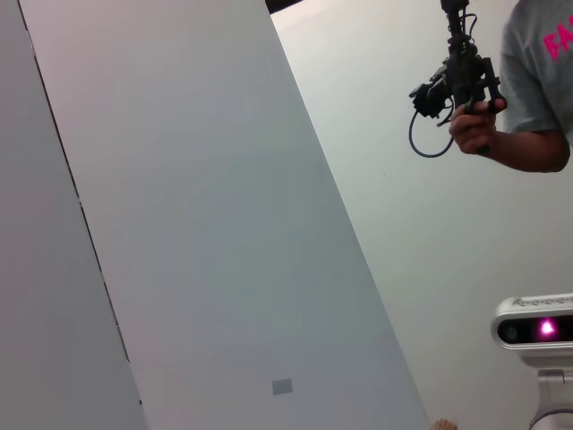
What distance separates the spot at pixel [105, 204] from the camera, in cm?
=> 86.3 centimeters
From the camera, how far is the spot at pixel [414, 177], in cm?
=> 245.6 centimeters
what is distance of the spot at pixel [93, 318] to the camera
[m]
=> 0.799 meters
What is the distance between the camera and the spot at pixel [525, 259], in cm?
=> 223.0 centimeters
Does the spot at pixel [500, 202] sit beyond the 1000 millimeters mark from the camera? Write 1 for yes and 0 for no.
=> 1
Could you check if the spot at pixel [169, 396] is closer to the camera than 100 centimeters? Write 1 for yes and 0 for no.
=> 1
